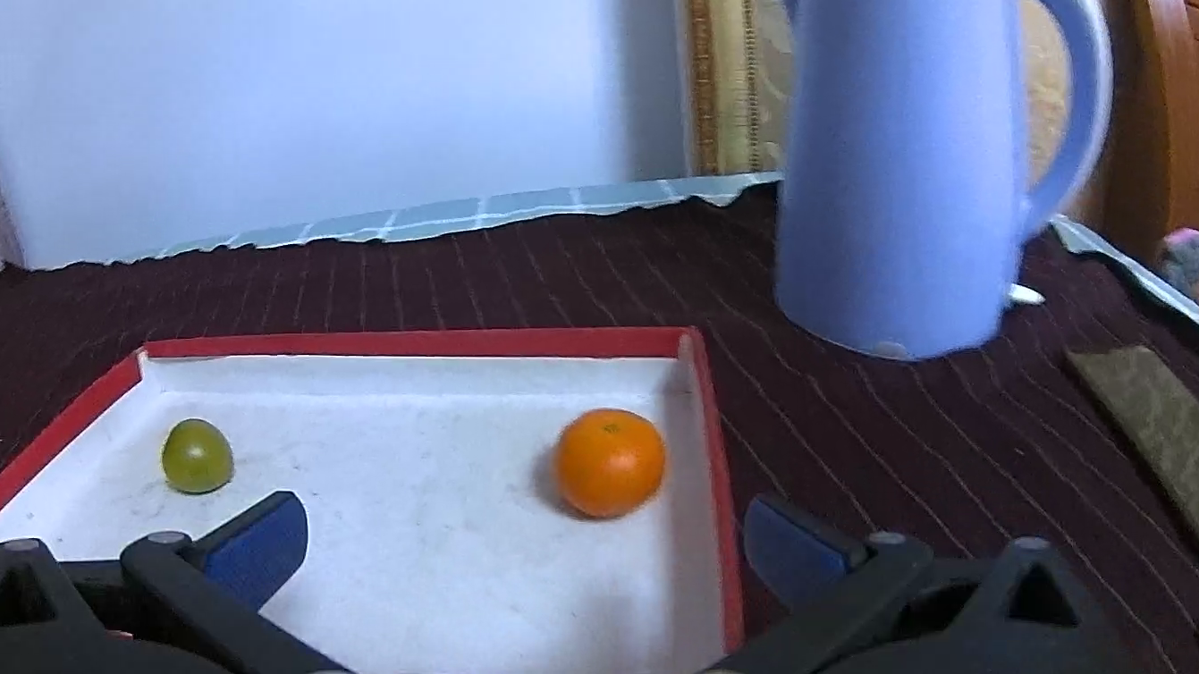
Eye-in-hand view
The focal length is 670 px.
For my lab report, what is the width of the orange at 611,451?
4.1 cm
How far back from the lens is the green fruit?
27.1 cm
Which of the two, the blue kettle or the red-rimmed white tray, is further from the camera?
the blue kettle
